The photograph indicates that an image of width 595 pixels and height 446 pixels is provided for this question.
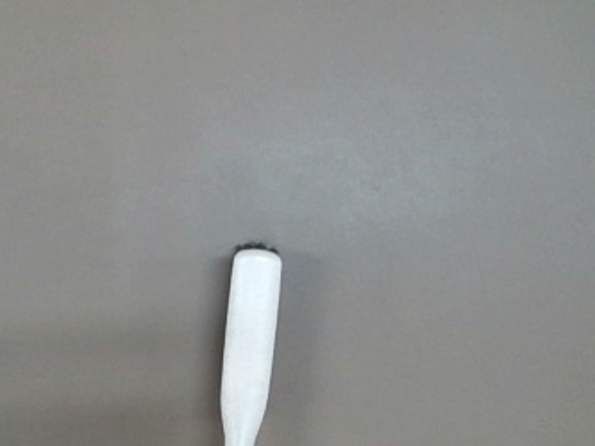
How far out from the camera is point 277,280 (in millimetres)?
556

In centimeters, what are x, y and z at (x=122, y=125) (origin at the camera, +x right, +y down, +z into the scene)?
(-14.9, -8.3, 58.3)

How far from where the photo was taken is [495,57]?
0.611 metres

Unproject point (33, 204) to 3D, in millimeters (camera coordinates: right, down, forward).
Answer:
(-227, -16, 576)

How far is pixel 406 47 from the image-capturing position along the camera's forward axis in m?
0.604

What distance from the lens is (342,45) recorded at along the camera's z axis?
23.58 inches

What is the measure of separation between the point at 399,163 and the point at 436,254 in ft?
0.277

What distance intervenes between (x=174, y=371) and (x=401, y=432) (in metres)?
0.205

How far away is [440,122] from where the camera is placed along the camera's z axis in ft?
1.993

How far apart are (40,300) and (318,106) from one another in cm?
29.2

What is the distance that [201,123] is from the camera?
0.589 metres

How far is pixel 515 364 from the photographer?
2.013ft

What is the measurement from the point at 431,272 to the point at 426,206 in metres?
0.057

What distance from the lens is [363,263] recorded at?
1.976 ft

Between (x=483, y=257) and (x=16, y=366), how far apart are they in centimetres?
41.5

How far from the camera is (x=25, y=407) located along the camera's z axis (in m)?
0.576

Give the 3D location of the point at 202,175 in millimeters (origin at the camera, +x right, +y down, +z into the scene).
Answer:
(-81, -40, 589)

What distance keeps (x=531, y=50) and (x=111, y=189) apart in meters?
0.376
